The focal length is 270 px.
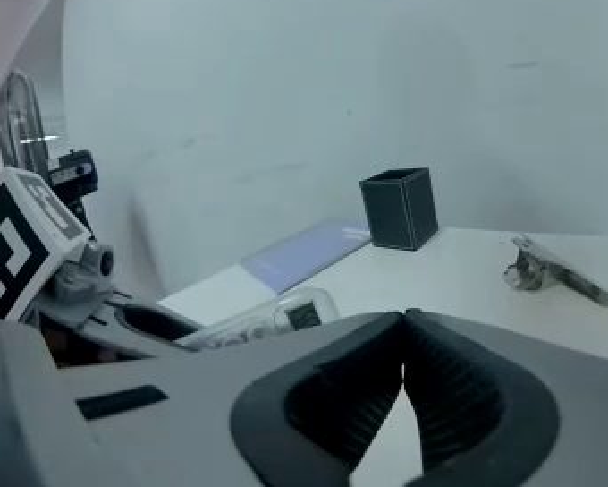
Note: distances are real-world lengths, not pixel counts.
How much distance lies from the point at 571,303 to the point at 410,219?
27.4 cm

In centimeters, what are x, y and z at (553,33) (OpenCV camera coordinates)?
(66.0, -56.7, 37.6)

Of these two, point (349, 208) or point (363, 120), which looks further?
point (349, 208)

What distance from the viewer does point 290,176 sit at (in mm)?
919

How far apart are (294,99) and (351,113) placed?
202 mm

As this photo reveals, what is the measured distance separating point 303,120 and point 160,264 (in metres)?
1.10

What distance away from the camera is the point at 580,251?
0.26 m

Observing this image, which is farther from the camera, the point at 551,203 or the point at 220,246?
the point at 220,246

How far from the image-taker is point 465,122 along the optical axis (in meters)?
0.60

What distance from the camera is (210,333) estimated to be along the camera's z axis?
20.3 cm

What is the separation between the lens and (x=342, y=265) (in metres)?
0.48

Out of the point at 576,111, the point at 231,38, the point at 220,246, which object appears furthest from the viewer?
the point at 220,246

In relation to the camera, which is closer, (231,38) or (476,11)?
(476,11)

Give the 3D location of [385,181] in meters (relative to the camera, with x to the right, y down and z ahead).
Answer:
(0.134, -0.102, 0.434)

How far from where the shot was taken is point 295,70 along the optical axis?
2.515 ft

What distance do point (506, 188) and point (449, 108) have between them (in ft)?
0.99

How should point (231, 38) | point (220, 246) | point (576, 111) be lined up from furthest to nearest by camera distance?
point (220, 246), point (231, 38), point (576, 111)

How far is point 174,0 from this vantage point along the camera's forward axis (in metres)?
0.88

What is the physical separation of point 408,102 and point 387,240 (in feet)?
1.49

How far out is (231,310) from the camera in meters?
0.48

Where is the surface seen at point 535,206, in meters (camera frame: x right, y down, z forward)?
(0.678, -0.076, 0.607)

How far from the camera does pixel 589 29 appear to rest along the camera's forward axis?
0.31 meters

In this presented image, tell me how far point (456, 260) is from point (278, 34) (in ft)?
2.84
